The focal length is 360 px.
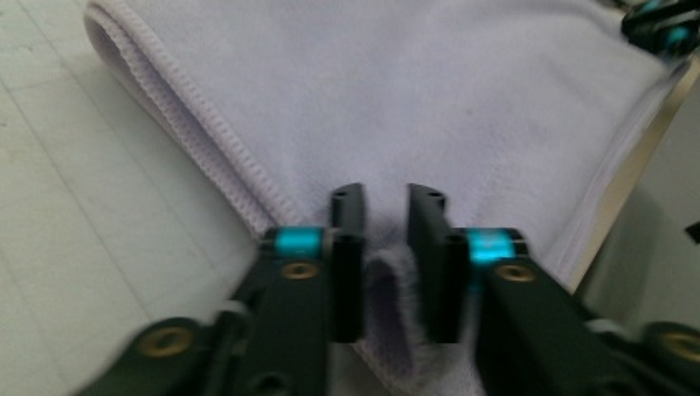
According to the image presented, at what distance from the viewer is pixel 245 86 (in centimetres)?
12.3

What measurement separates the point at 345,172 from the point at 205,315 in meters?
0.060

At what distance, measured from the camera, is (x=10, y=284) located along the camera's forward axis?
0.090 metres

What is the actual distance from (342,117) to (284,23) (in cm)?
5.9

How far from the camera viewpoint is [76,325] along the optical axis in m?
0.089

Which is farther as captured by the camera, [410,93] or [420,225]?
[410,93]

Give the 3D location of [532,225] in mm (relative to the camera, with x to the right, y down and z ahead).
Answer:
(69, 10, 135)

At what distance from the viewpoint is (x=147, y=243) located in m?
0.105

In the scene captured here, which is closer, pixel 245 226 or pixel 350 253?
pixel 350 253

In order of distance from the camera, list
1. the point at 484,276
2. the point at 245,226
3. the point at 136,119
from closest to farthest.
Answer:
the point at 484,276, the point at 245,226, the point at 136,119

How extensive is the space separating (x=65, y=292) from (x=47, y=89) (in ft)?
0.265

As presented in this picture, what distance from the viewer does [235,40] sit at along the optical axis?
0.452ft

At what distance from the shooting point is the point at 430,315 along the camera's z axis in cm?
8.1

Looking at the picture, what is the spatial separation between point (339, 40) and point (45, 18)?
0.124 metres

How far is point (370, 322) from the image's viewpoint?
0.088m

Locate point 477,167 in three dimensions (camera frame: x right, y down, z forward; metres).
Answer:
(0.055, -0.013, 0.153)

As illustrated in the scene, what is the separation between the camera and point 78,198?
0.353 feet

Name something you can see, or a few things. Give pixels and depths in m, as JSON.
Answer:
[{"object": "towel", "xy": [430, 108], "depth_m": 0.169}]
